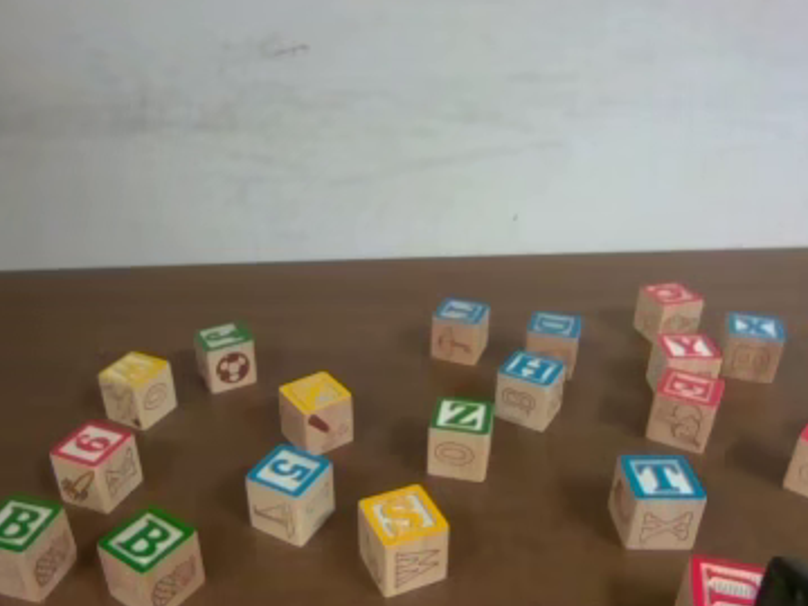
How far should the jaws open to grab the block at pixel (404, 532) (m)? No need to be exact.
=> Roughly 0.04 m.
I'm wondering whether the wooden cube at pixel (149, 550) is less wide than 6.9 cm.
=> yes
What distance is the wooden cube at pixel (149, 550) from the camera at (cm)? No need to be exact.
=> Estimated at 30 cm.
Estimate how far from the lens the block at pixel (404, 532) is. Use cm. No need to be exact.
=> Approximately 30 cm.
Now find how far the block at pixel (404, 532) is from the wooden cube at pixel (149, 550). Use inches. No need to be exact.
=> I get 4 in.
